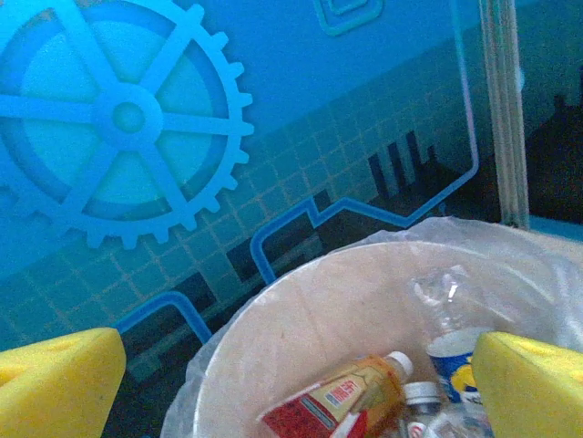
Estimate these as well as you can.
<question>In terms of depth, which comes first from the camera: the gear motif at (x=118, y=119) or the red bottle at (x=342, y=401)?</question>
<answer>the red bottle</answer>
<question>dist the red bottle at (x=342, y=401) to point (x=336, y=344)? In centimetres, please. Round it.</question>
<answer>10 centimetres</answer>
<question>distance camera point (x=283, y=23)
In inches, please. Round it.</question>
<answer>17 inches</answer>
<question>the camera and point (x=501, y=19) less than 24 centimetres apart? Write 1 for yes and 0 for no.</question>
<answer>0</answer>
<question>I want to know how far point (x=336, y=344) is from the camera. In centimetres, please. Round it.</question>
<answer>40 centimetres</answer>
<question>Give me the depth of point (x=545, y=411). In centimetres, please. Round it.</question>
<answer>7 centimetres</answer>
